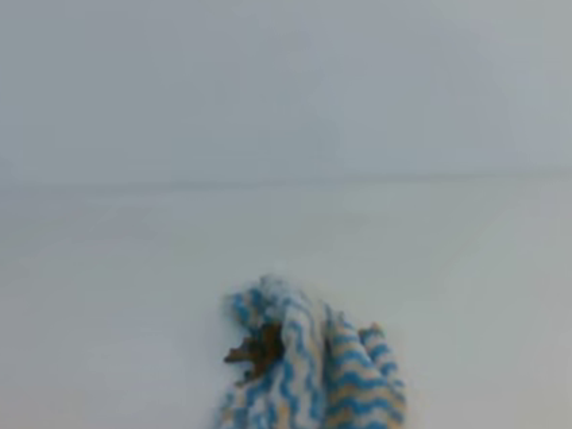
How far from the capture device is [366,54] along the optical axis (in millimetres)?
433

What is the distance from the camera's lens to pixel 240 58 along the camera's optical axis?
0.437 m

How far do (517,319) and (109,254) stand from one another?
0.202m

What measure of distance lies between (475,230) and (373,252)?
0.181ft

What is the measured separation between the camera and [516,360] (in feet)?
1.110

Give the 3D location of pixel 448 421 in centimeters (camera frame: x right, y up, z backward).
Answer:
(6.4, -8.1, -31.4)

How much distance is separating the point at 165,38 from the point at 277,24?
5.8 centimetres

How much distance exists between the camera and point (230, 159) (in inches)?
18.68

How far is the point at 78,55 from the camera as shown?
1.445 feet

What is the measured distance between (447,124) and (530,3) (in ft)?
0.251

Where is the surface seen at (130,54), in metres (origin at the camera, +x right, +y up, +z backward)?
(-0.080, 0.082, -0.439)

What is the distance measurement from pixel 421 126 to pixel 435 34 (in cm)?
5.3

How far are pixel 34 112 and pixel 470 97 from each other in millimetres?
236

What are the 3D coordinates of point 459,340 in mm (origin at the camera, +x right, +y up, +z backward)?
(75, -55, -350)

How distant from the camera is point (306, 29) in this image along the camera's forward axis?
426mm

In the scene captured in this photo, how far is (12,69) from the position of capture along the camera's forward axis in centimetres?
44.7

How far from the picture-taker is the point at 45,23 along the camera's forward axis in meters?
0.430

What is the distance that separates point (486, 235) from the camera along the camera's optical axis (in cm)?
41.0
